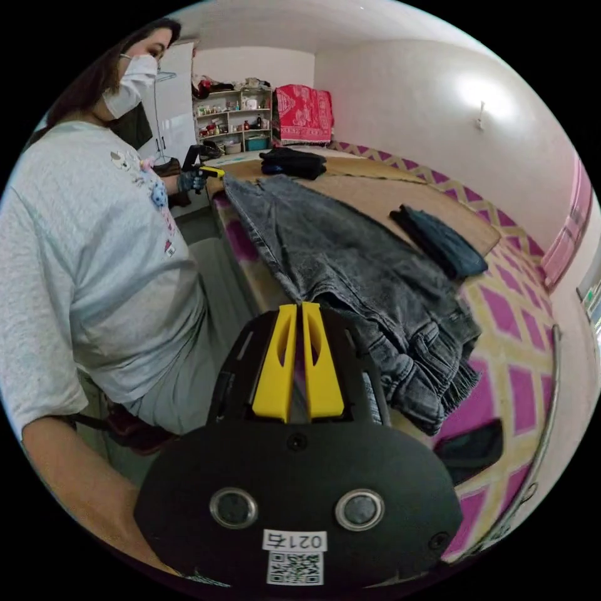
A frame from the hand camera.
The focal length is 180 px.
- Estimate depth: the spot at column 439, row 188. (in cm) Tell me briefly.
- The camera sees the spot at column 439, row 188 at a depth of 121.5 cm.
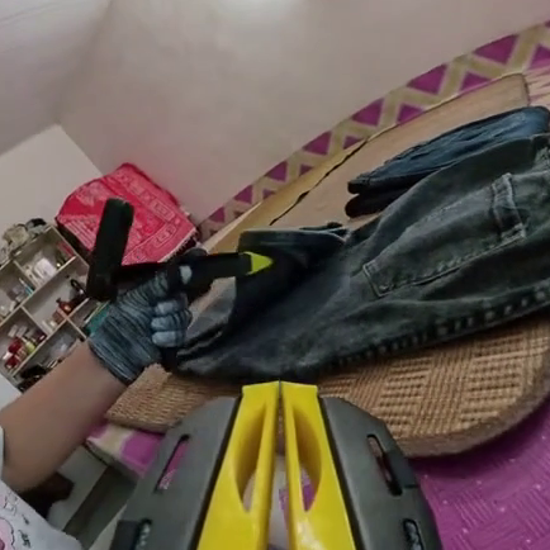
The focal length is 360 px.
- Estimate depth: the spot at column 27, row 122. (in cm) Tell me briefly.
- The camera sees the spot at column 27, row 122 at a depth of 290.3 cm.
